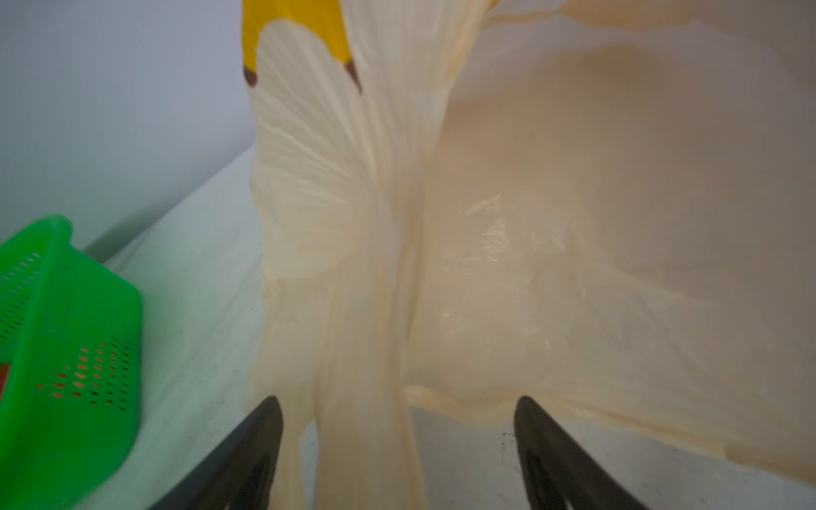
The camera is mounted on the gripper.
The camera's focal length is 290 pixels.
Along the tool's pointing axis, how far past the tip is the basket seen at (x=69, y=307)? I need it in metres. Around 0.133 m forward.
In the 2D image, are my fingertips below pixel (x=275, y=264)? Yes.
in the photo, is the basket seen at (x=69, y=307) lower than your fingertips No.
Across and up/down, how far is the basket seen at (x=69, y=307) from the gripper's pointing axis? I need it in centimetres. You'd move 27.0 cm to the left and 5.6 cm down.
